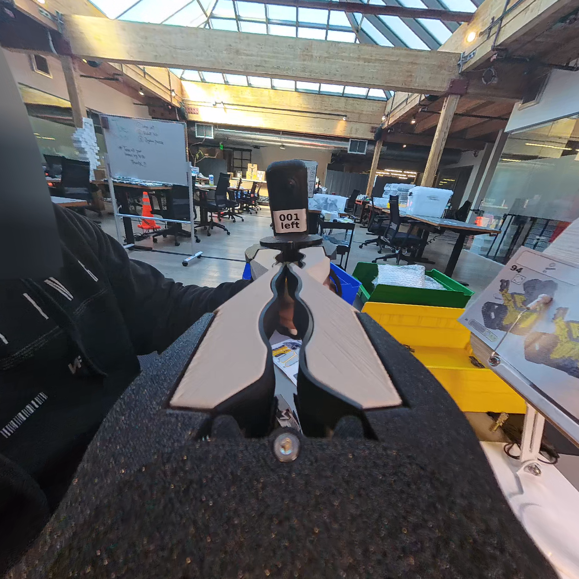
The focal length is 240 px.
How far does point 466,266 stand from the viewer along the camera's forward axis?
14.185ft

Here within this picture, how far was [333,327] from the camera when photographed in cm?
8.8

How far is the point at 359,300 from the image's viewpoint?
2.640ft

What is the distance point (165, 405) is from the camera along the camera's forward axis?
6.3cm

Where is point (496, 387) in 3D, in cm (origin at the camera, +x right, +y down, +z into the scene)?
(32.7, 15.4, 38.3)

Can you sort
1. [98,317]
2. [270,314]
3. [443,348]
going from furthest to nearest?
[443,348] → [98,317] → [270,314]

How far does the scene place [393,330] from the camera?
0.570m

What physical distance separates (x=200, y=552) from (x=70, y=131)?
7207 mm

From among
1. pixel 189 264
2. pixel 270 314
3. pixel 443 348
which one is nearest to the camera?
pixel 270 314

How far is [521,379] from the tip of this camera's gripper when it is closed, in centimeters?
27.6

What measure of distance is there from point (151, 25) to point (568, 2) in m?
6.039

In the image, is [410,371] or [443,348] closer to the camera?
[410,371]

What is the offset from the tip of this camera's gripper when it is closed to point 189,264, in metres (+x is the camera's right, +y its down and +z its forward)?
(-1.239, -0.289, 2.848)

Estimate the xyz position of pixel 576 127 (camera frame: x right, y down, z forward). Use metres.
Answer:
(4.349, -2.449, 3.678)

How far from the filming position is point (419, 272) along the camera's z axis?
0.769m

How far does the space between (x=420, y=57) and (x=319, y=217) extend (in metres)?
4.259

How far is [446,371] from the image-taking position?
0.363 m

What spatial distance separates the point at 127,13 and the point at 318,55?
3901 millimetres

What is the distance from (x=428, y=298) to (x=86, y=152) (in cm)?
602.6

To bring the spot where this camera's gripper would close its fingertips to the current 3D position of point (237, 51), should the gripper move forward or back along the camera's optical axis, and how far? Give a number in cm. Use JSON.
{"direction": "forward", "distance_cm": 419.6}

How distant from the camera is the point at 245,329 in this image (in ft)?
0.287

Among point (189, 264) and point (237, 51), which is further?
point (237, 51)

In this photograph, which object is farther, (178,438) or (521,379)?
(521,379)

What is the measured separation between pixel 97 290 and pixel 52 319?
2.95 inches

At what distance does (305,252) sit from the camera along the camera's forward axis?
0.772 feet

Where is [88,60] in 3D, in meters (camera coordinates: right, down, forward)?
(-4.025, -4.599, 4.872)

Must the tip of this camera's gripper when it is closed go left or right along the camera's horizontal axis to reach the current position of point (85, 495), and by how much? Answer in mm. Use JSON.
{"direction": "left", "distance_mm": 40}
